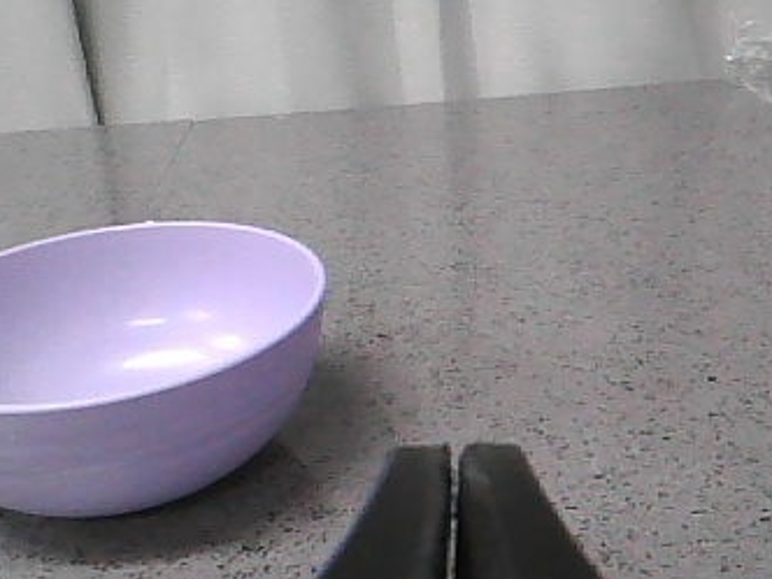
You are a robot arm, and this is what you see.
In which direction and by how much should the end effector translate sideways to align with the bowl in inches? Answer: left: 5 in
